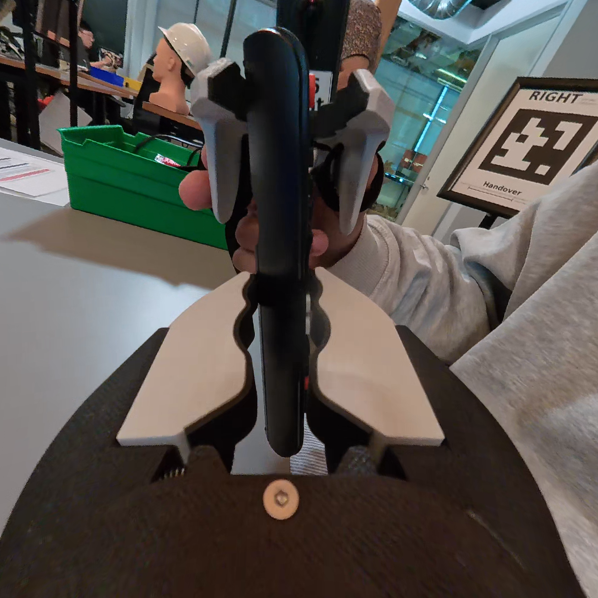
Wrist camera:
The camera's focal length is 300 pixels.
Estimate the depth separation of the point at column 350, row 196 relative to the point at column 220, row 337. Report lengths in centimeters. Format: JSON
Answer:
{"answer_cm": 5.0}
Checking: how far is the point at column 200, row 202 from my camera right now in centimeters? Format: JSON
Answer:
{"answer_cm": 16.8}
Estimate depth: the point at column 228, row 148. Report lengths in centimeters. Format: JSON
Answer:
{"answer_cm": 13.2}
